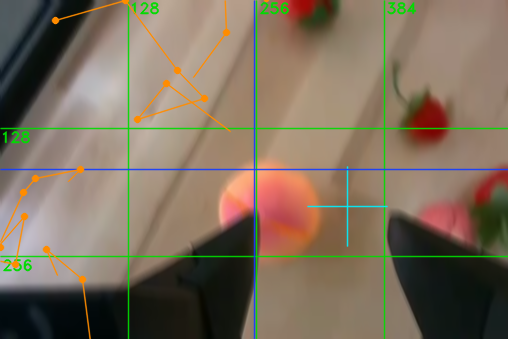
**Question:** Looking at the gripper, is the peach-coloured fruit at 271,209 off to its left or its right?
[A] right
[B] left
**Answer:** B

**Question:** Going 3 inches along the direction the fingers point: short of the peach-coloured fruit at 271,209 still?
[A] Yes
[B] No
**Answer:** B

